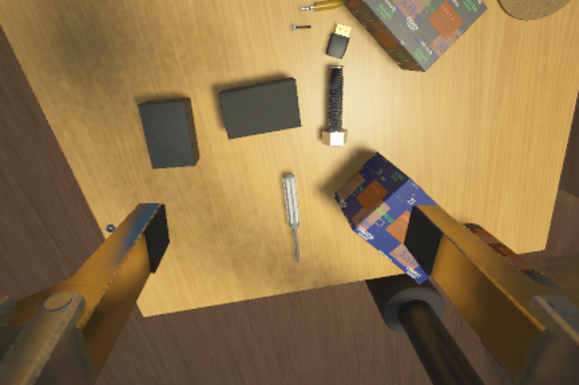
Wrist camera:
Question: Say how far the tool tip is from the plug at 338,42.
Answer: 28.1 centimeters

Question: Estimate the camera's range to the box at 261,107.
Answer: 32.2 centimeters

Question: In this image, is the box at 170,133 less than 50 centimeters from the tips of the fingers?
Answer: yes

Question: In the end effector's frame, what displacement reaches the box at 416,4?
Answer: right 12.4 centimeters; up 9.2 centimeters; forward 22.0 centimeters

